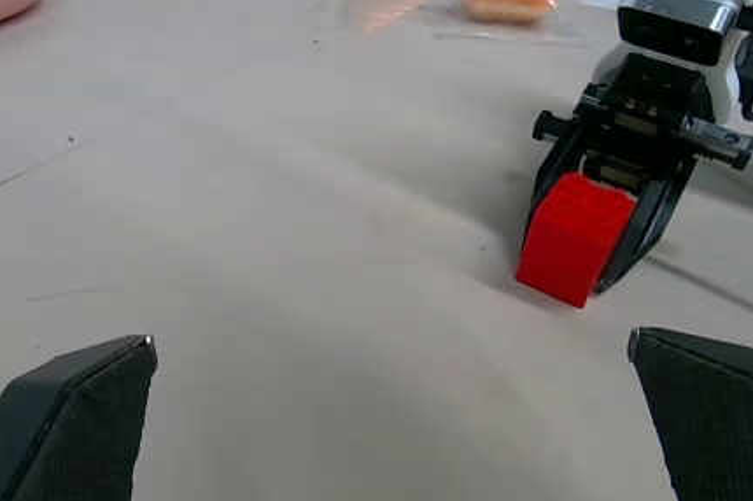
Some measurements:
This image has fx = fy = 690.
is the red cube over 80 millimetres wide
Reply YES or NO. NO
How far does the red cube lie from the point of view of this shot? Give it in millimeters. about 258 millimetres
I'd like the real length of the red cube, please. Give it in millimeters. about 47 millimetres
